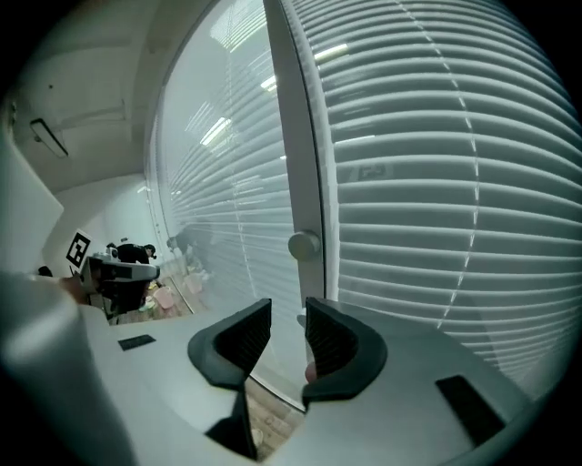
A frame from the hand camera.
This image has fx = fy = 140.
Prompt: What's the camera's distance to point (224,130) in cm? Number only.
Response: 24

Prompt: Point (395,173) is how far from the camera in cm? Number only.
Response: 11

Prompt: How far into the scene is point (246,122), counting from the camera in cm? Number only.
Response: 20

Prompt: When you look at this picture and think about how far things are from the camera, which would you say is nearer, point (319,127) or point (275,347)?
Response: point (319,127)

Prompt: Estimate the camera's range to point (245,190). [cm] Number only.
Response: 24

